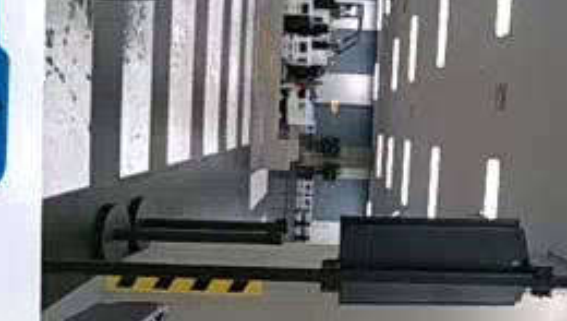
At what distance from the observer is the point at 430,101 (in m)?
6.64

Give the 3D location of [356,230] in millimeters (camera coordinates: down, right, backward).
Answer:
(257, 272, -1721)

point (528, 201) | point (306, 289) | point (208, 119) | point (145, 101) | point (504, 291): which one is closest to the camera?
point (504, 291)

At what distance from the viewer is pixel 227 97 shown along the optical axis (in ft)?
16.04

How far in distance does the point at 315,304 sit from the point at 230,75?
3.08 metres

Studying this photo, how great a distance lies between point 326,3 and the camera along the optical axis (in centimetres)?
882.5

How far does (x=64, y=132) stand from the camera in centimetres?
199.8

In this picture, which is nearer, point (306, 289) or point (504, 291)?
point (504, 291)

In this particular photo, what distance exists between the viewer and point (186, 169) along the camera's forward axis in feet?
11.94

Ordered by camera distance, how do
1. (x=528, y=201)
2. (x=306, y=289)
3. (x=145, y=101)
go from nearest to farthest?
1. (x=306, y=289)
2. (x=145, y=101)
3. (x=528, y=201)

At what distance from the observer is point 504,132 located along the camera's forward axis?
384.4 centimetres

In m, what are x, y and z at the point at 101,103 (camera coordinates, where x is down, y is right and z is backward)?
(-0.261, -0.819, -2.282)

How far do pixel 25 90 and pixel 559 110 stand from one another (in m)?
3.19

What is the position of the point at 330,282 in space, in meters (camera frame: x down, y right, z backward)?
(0.418, 0.165, -1.617)

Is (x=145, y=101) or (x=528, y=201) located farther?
(x=528, y=201)

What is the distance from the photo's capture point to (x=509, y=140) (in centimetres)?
376.6

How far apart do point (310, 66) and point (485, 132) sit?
5046 millimetres

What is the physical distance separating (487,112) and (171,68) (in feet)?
9.50

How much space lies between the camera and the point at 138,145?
273.9 centimetres

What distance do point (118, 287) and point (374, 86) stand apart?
9.03 m

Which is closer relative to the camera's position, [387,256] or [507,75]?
[387,256]

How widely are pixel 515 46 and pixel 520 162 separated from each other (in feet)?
3.22

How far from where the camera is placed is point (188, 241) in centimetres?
246.7
